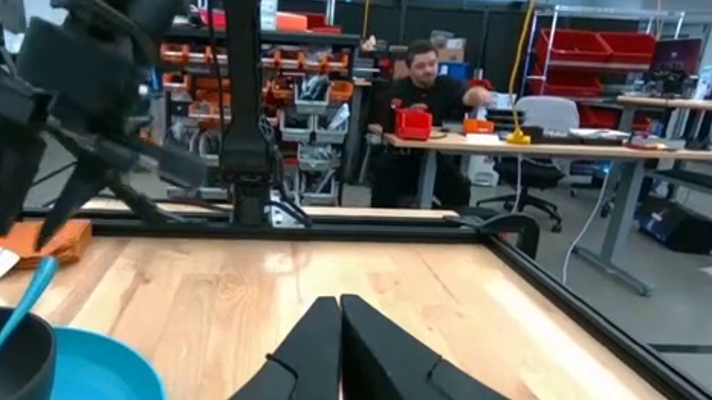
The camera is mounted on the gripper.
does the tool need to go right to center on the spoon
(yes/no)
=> no
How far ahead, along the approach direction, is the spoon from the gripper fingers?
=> about 223mm
